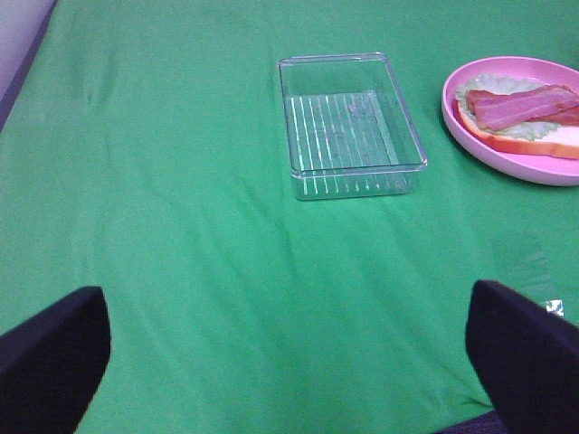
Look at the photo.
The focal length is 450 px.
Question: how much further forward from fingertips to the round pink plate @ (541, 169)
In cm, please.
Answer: 33

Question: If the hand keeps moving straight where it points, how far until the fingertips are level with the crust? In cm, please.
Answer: 37

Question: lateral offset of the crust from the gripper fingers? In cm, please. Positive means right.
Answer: 24

